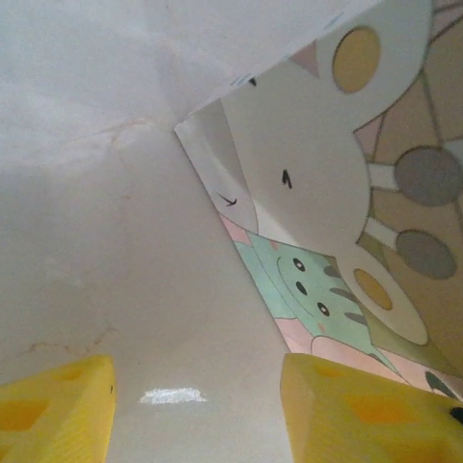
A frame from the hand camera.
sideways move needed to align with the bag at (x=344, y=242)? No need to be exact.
3 centimeters to the right
